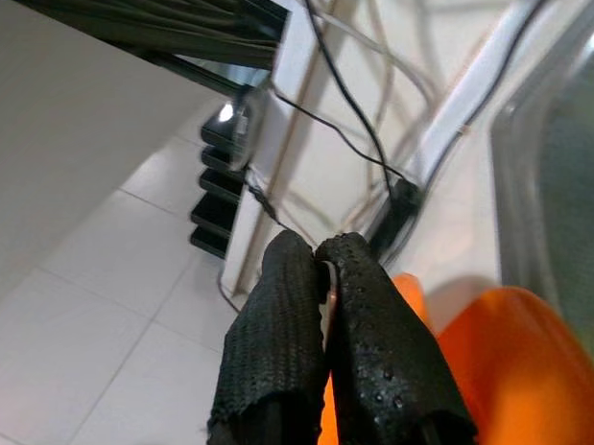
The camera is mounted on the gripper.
[request] how far between the point at column 242, row 222 and the point at column 336, row 19
(Unit: inches) Roughly is fine.
[reply] 16in
[request] The point at column 28, row 364 is it farther from camera than the point at column 557, row 33? (Y/N)
[reply] Y
[request] Has the point at column 241, row 325 got more than 3in of space between it and the camera? (Y/N)
[reply] N
[request] For my depth test, please say which of the point at column 464, row 165 and the point at column 242, row 222 is the farther object.
[reply] the point at column 242, row 222
[request] Is the distance from the camera to the point at column 336, row 19 greater than the distance to the point at column 347, row 326? (Y/N)
[reply] Y
[request] What's the as-the-crow-flies distance from the point at column 557, row 33 to the point at column 241, row 325 (inches)? Roughly is fine.
[reply] 16in
